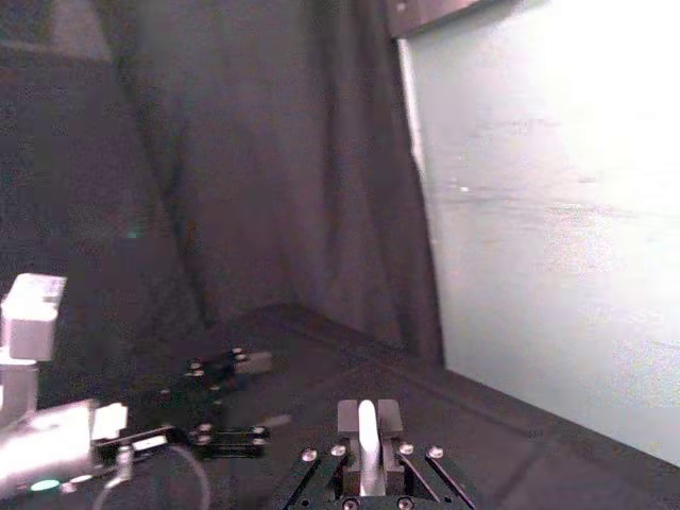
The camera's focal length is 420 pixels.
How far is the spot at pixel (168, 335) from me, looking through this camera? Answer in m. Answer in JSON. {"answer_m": 0.771}
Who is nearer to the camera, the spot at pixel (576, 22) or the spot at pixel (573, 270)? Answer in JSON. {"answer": "spot at pixel (576, 22)"}
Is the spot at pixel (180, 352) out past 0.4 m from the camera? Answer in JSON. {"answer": true}
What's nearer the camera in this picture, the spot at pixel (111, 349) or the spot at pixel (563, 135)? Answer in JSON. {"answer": "spot at pixel (563, 135)"}
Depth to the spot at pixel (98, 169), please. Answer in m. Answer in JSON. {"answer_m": 0.662}
